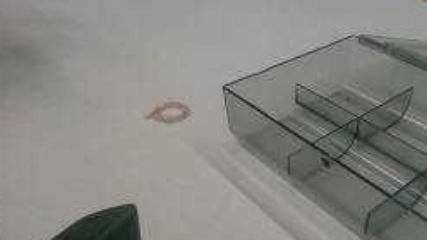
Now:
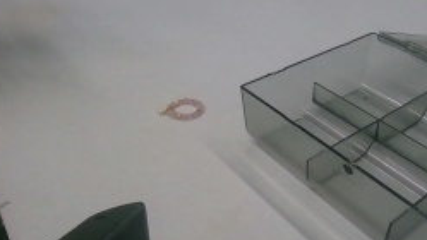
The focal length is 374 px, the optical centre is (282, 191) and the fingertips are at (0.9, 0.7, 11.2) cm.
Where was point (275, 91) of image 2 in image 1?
[257, 92]
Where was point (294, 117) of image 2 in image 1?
[277, 117]
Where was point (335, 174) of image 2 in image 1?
[317, 170]
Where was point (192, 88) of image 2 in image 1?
[178, 92]
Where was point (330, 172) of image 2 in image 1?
[312, 169]
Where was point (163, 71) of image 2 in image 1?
[150, 76]
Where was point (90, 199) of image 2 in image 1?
[75, 201]
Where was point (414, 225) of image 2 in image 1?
[394, 217]
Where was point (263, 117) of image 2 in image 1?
[246, 117]
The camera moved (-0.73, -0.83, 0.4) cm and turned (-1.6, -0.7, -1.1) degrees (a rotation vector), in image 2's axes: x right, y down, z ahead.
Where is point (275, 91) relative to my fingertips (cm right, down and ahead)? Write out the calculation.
Same point in image 1: (257, 92)
Lens distortion: small, but the point shifts too little to triangulate reliably
Depth by eye ~ 24.5 cm
Right of the camera = (x - centre x) * depth / focal length = (275 - 282) * 24.5 / 374 = -0.5 cm
Down from the camera = (y - centre y) * depth / focal length = (91 - 191) * 24.5 / 374 = -6.6 cm
From the fingertips = (right, down, depth) - fingertips = (-0.5, -6.6, 24.5) - (0.9, 0.7, 11.2) = (-1.4, -7.3, 13.3) cm
Between the fingers? no
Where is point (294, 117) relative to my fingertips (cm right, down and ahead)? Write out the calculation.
Same point in image 1: (277, 117)
Lens distortion: small, but the point shifts too little to triangulate reliably
Depth by eye ~ 27.1 cm
Right of the camera = (x - centre x) * depth / focal length = (294 - 282) * 27.1 / 374 = 0.9 cm
Down from the camera = (y - centre y) * depth / focal length = (117 - 191) * 27.1 / 374 = -5.4 cm
From the fingertips = (right, down, depth) - fingertips = (0.9, -5.4, 27.1) - (0.9, 0.7, 11.2) = (0.0, -6.1, 15.9) cm
Between the fingers? no
